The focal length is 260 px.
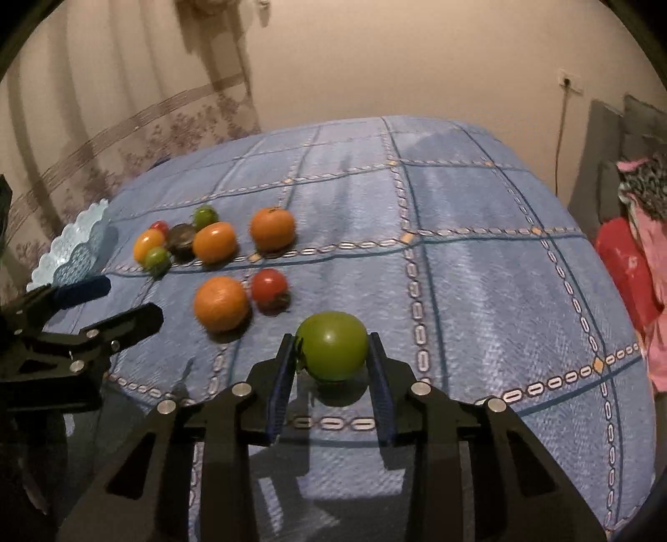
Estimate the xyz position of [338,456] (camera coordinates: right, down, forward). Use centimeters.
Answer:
(0.3, 9.0, 10.4)

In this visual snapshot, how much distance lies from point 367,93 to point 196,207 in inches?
37.00

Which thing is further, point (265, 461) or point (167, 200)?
point (167, 200)

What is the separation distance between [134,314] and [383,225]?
190 mm

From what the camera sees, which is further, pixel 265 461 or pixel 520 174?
pixel 520 174

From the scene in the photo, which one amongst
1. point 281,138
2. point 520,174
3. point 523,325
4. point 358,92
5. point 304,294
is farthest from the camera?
point 358,92

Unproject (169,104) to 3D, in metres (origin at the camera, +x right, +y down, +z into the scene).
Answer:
(-0.511, -0.537, 0.553)

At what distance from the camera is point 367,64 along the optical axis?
2.538 ft

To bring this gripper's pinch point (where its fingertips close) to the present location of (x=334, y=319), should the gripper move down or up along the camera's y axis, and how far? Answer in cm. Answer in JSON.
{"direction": "up", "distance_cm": 1.8}

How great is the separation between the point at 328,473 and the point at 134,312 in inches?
5.09

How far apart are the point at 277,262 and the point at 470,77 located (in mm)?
1135

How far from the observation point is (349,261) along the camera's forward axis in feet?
0.62

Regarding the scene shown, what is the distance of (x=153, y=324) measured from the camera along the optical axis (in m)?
0.12

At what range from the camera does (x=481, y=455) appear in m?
0.05

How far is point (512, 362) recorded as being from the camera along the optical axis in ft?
0.36

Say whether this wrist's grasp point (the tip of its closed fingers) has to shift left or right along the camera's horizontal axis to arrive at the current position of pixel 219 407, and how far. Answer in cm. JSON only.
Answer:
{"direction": "left", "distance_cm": 3.4}

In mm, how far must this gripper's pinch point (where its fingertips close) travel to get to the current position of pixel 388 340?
34

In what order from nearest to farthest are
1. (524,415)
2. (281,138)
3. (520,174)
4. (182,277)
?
(524,415) → (182,277) → (520,174) → (281,138)

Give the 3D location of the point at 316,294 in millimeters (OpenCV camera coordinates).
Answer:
(-11, 13, 175)

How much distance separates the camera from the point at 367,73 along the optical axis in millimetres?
803

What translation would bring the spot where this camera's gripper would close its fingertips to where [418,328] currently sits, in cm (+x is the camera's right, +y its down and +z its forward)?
(5.0, -0.6, 1.2)

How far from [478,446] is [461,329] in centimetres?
8.7

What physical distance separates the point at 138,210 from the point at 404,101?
103.3 centimetres

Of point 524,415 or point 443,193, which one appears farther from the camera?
point 443,193

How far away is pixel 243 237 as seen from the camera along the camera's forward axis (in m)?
0.24

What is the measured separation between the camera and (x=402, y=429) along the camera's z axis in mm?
61

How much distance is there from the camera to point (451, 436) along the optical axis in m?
0.05
